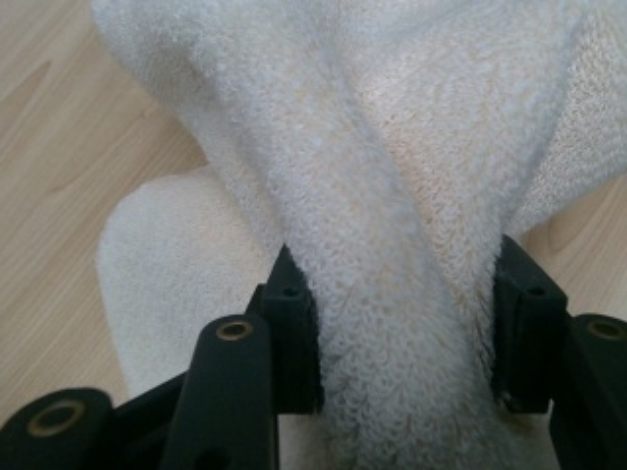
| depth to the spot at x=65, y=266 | 214 millimeters |
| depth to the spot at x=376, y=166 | 83 millimeters |
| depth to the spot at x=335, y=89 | 88 millimeters |
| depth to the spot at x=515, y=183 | 90 millimeters |
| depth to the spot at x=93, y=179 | 223 millimeters |
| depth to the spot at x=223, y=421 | 54 millimeters |
